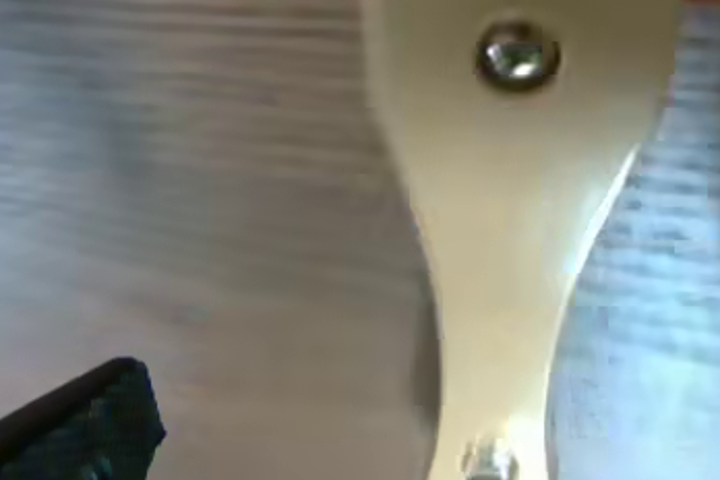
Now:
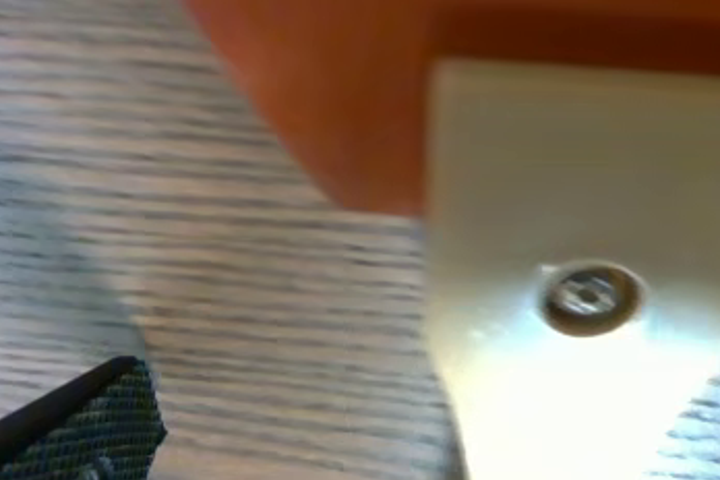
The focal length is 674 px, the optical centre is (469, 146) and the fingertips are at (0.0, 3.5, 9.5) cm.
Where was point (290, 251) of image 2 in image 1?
[275, 61]
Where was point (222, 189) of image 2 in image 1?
out of view
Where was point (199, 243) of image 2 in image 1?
[195, 53]
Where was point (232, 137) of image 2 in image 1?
out of view
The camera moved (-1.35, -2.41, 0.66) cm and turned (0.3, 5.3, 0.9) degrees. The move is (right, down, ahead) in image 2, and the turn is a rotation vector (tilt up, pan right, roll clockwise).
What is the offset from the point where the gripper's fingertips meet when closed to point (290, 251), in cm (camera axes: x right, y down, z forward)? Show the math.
Match in image 1: (275, 61)
Lens distortion: small
With the camera's turn undone = (275, 61) rotated by (-0.3, -5.3, -0.9) degrees = (204, 66)
Shift in y = 66 − 251 = -185 px
Pixels from centre = 66 − 146 = -80 px
Depth = (focal length × move down − pixels from centre × move ahead) ÷ shift = (674 × (-2.41) − (-80) × 0.66) ÷ (-185) = (-1624.34 − (-52.8)) ÷ (-185) = -1571.54 ÷ (-185) = 8.5 cm
Right of the camera = (x − centre x) × depth ÷ focal length = (290 − 469) × 8.5 ÷ 674 = -2.3 cm
Down from the camera = (y − centre y) × depth ÷ focal length = (251 − 146) × 8.5 ÷ 674 = 1.3 cm
From the fingertips = (right, down, depth) − fingertips = (-2.3, 1.3, 8.5) − (0.0, 3.5, 9.5) = (-2.3, -2.2, -1.0) cm
Would closing now pinch that exact spot? no
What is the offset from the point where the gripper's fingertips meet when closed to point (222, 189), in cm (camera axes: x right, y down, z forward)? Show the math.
Match in image 1: out of view, so can't triangulate
Depth ≈ 8.1 cm
Right of the camera = (x − centre x) × depth ÷ focal length = (222 − 469) × 8.1 ÷ 674 = -3.0 cm
Down from the camera = (y − centre y) × depth ÷ focal length = (189 − 146) × 8.1 ÷ 674 = 0.5 cm
From the fingertips = (right, down, depth) − fingertips = (-3.0, 0.5, 8.1) − (0.0, 3.5, 9.5) = (-3.0, -3.0, -1.4) cm
Would closing now pinch that exact spot? no
